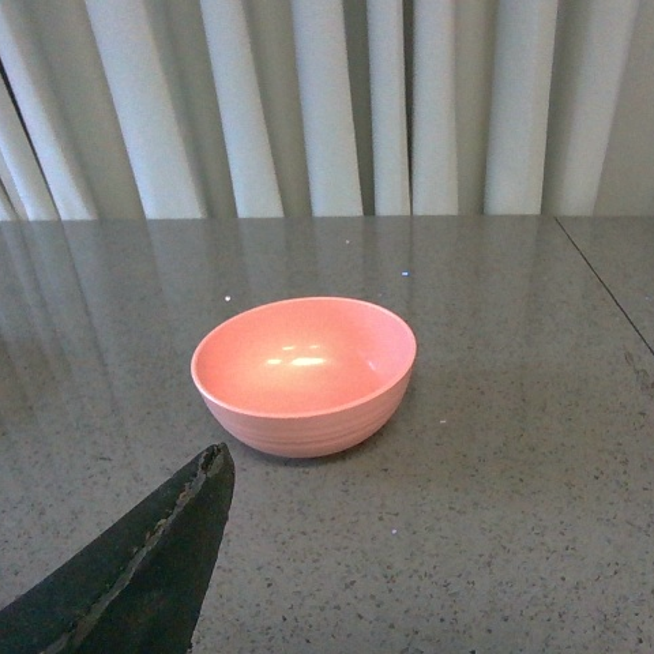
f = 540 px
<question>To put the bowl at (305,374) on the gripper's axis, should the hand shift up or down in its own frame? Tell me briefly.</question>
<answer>It's down.</answer>
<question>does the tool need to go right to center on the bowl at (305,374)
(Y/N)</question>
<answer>N</answer>
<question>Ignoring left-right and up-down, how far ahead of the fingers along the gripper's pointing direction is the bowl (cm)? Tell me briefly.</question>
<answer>About 24.5 centimeters.</answer>
